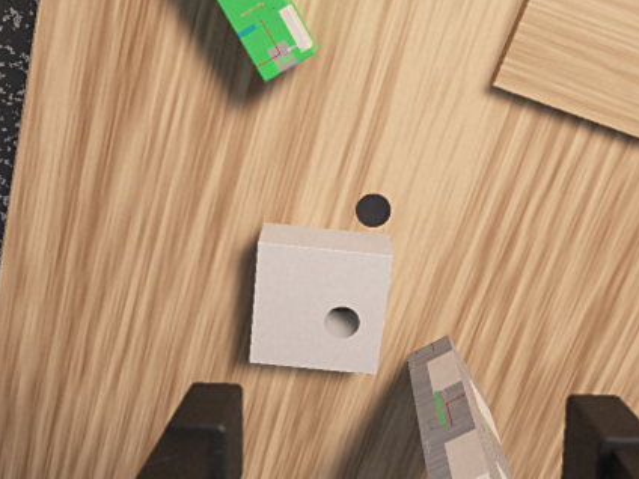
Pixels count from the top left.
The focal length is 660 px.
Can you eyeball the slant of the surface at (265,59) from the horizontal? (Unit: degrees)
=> 0
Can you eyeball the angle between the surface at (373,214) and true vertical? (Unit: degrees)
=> 90
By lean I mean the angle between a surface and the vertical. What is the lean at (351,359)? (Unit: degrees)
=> 90
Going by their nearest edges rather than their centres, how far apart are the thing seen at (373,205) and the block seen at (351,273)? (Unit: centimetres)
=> 0.4
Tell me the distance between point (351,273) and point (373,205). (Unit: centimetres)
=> 4.3
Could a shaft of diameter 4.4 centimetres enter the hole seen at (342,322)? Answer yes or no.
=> no
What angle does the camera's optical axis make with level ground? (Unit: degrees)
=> 68
